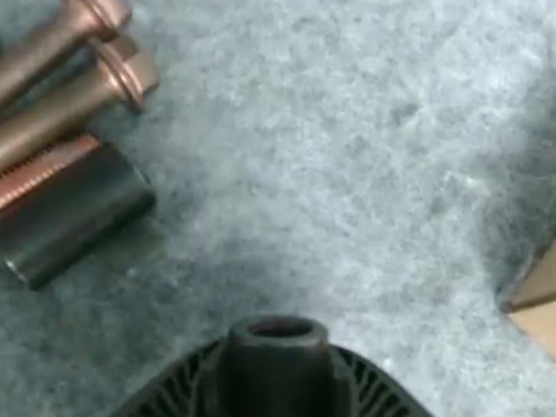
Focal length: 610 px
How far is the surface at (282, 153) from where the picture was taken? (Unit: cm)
15.7cm
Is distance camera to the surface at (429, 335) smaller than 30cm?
yes
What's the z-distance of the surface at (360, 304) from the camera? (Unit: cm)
14.8cm
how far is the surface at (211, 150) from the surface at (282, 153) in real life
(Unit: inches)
0.7in
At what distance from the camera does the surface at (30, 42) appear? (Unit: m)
0.148m
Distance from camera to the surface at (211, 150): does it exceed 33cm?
no
